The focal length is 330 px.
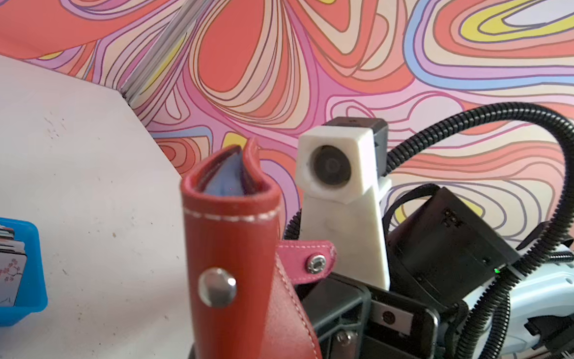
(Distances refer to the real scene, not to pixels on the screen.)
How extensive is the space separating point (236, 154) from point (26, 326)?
0.330m

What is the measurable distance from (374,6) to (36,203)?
0.725 meters

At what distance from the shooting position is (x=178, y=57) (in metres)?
0.845

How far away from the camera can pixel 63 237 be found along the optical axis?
0.370 meters

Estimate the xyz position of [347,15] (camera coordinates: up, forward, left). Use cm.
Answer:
(33.3, 75.6, -12.3)

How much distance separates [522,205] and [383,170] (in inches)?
24.74

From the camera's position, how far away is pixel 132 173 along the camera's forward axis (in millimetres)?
599

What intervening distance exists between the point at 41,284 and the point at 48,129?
308mm

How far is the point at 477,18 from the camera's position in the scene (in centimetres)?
70.6

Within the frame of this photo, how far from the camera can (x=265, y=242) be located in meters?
0.061

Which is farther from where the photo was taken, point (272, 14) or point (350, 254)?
point (272, 14)

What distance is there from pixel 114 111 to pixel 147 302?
1.539ft

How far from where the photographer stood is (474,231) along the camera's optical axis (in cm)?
22.7

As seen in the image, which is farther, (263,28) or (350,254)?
(263,28)

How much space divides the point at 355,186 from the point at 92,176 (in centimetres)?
48.0

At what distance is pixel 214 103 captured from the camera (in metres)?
0.826

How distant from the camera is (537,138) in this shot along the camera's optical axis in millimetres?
693

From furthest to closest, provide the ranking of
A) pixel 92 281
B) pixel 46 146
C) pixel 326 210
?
pixel 46 146, pixel 92 281, pixel 326 210

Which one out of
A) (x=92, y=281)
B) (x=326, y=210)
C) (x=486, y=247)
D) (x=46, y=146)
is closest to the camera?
(x=326, y=210)

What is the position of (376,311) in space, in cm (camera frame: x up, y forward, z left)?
(-6.1, 17.8, -4.2)

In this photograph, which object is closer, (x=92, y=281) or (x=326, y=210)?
(x=326, y=210)

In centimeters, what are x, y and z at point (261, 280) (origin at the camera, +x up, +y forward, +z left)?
(-1.8, 6.3, 0.5)

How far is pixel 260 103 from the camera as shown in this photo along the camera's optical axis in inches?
31.53
